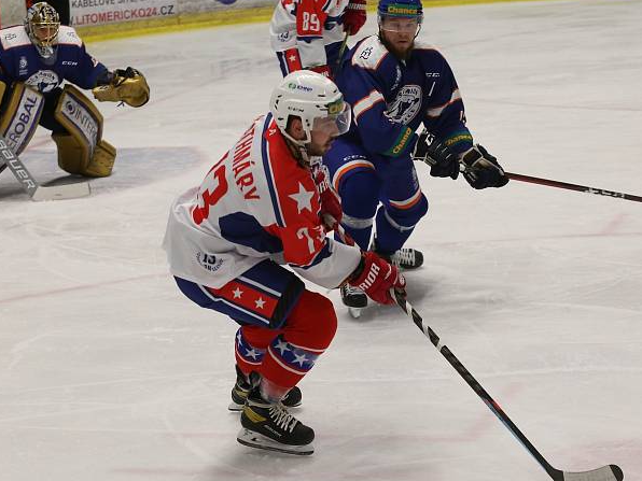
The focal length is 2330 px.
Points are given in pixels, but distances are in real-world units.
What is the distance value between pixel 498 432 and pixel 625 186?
172 inches

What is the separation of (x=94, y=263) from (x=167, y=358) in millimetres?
1925

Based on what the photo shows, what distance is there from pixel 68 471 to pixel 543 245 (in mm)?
3384

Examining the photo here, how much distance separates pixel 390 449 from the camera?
534cm

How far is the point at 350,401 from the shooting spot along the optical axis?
589 cm

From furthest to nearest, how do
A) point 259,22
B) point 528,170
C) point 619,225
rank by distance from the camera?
point 259,22, point 528,170, point 619,225

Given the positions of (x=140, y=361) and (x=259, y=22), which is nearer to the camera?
(x=140, y=361)

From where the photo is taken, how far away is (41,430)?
18.7 feet

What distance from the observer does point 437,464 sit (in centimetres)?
516

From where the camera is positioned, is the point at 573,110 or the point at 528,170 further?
the point at 573,110

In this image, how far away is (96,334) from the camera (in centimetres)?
702

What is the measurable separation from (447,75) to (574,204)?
1991 millimetres

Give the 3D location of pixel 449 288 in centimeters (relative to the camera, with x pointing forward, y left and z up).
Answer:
(758, -42, -16)

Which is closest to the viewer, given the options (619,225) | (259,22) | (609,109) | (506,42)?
(619,225)

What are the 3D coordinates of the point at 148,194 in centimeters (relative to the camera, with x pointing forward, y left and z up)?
(1038, 77, 21)

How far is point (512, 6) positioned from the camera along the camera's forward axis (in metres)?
22.0

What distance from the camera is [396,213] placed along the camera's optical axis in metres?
7.45

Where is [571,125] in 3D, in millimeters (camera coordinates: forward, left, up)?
(12081, -1303, 600)

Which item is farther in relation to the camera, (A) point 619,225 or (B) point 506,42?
(B) point 506,42

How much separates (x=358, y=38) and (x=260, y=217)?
561 inches

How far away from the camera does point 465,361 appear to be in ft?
20.8

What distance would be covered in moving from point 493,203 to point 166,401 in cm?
370

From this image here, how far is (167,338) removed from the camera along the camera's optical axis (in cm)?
689
